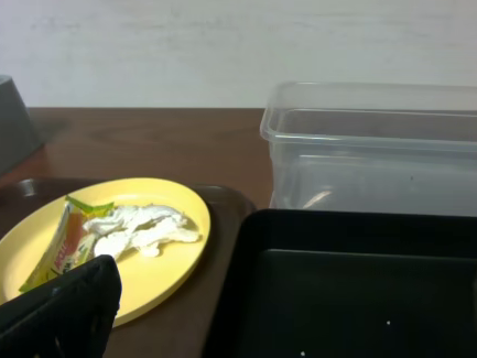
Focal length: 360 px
The forward distance from the fingertips along the tool axis to the yellow plate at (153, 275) is 15.7 centimetres.
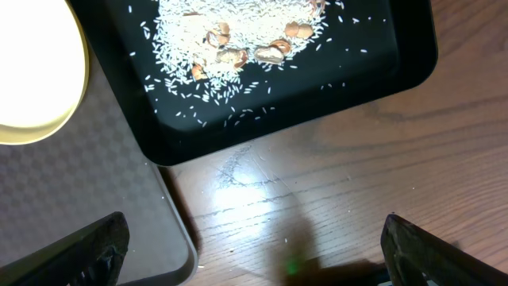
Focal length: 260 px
The forward distance from the fingertips along the tool axis to the yellow plate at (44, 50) is 19.7 centimetres.
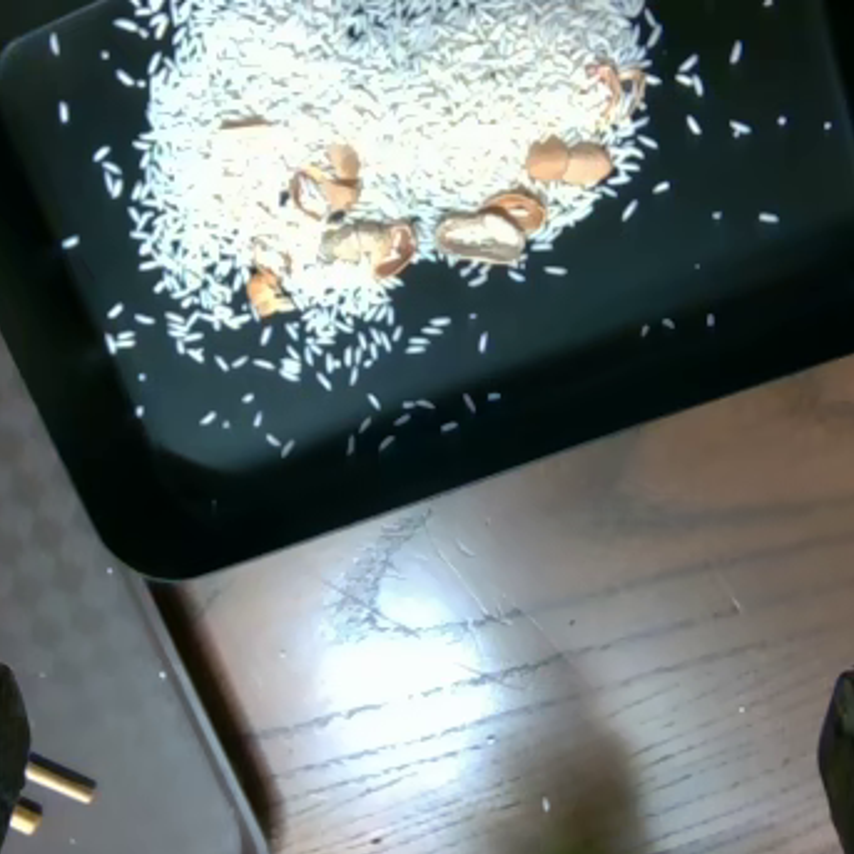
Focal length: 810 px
The forward distance from the fingertips along the tool axis to the black tray at (755, 297) is 18.2 centimetres.
